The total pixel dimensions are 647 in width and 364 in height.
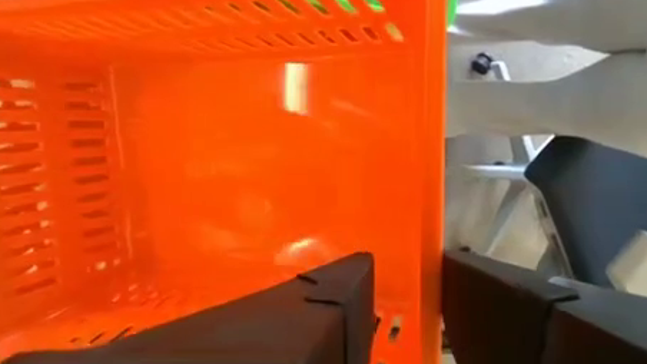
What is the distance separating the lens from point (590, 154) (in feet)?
2.983

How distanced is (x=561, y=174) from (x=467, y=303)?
954 millimetres

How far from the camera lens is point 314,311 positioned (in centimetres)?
6.3

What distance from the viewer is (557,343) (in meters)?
0.059

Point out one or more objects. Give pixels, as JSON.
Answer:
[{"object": "orange basket", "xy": [203, 169]}]

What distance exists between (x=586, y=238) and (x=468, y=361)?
3.375ft

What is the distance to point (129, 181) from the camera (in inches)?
8.80

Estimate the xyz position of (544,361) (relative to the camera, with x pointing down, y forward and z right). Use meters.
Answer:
(0.023, 0.056, 0.028)

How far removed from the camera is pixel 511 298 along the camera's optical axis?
0.070 m

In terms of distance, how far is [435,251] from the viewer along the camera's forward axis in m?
0.110

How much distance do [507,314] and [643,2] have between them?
803mm

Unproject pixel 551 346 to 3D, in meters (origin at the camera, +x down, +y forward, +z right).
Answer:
(0.022, 0.060, 0.031)

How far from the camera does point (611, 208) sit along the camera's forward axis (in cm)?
96.2

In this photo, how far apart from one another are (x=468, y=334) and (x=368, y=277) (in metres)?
0.021

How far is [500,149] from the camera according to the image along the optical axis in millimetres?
1469
